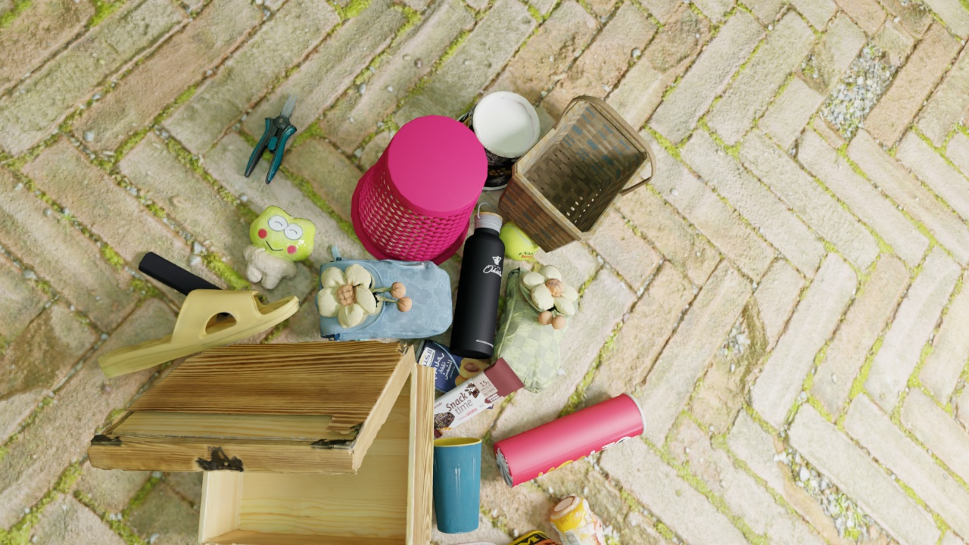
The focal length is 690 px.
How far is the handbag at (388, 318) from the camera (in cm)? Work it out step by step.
Opposite edges: (319, 317), (452, 320)
True size: about 18.5 cm
Size in pixels = sqrt((452 - 319)^2 + (320 - 317)^2) = 133 px
Distance = focal length * true size / size in pixels = 690 * 18.5 / 133 = 96.0 cm
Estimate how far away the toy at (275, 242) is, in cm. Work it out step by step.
Opposite edges: (282, 209), (251, 282)
True size: about 11.4 cm
Size in pixels = sqrt((282 - 251)^2 + (282 - 209)^2) = 79 px
Distance = focal length * true size / size in pixels = 690 * 11.4 / 79 = 99.6 cm
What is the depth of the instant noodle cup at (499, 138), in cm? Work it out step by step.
Opposite edges: (475, 105), (505, 186)
True size: about 13.4 cm
Size in pixels = sqrt((505 - 475)^2 + (186 - 105)^2) = 86 px
Distance = focal length * true size / size in pixels = 690 * 13.4 / 86 = 107.5 cm
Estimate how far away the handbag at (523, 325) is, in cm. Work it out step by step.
Opposite edges: (515, 269), (536, 392)
True size: about 18.3 cm
Size in pixels = sqrt((536 - 515)^2 + (392 - 269)^2) = 125 px
Distance = focal length * true size / size in pixels = 690 * 18.3 / 125 = 101.0 cm
